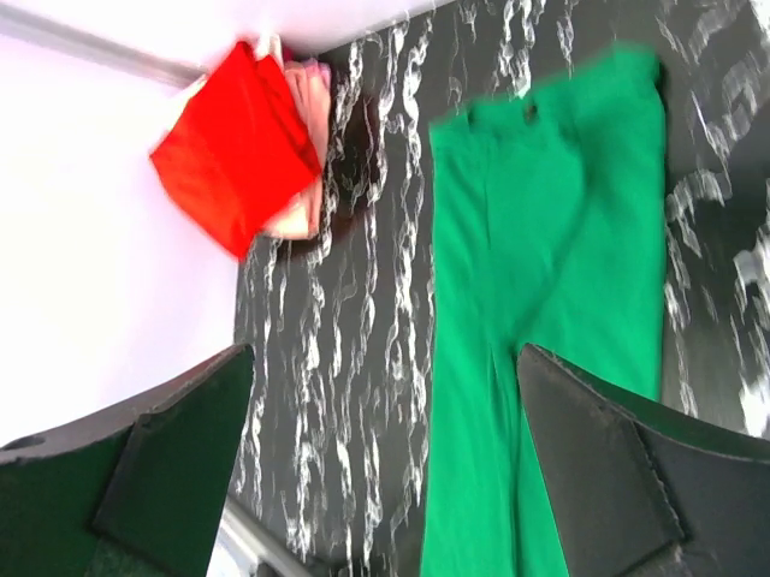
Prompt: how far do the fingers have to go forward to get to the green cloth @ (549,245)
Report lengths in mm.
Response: Approximately 197 millimetres.

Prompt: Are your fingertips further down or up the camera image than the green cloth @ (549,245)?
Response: Down.

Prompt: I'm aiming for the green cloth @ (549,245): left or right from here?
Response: Right.

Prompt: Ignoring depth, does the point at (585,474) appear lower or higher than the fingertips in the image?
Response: Lower.

